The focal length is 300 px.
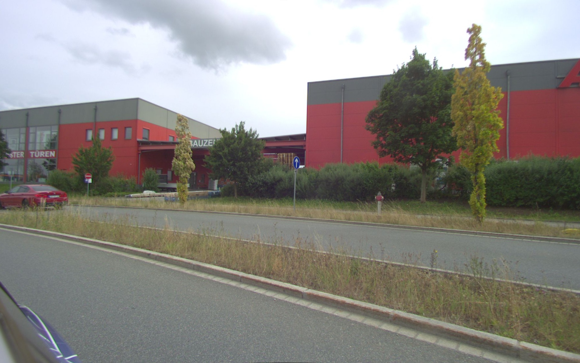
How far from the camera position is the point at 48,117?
42827mm

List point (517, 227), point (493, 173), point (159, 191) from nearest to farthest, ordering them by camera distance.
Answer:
point (517, 227) < point (493, 173) < point (159, 191)

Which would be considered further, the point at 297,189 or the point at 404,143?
the point at 297,189

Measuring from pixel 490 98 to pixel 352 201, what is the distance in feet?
39.7

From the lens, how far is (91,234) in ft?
27.0

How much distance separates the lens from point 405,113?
16616mm

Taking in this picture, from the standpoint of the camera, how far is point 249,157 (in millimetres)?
24491

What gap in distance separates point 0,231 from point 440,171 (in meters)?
22.4

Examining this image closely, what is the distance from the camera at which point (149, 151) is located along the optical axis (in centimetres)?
3981

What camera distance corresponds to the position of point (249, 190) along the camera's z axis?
2469 cm

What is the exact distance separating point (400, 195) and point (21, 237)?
19754 mm

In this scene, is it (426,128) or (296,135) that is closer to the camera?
(426,128)

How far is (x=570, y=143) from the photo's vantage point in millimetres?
23831

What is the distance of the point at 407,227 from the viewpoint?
9746 mm

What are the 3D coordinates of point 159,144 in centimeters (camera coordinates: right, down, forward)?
(-1618, -446, 3873)

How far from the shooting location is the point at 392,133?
16387mm

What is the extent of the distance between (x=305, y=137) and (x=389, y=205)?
14204mm

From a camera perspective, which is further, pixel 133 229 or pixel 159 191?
pixel 159 191

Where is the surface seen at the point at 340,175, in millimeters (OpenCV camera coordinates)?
(3764, -310, 20538)

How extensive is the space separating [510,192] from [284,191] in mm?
13901

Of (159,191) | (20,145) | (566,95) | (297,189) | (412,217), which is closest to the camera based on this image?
(412,217)

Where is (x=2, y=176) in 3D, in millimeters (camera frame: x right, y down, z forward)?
(-42699, -545, 45486)

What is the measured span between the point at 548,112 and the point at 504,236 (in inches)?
919
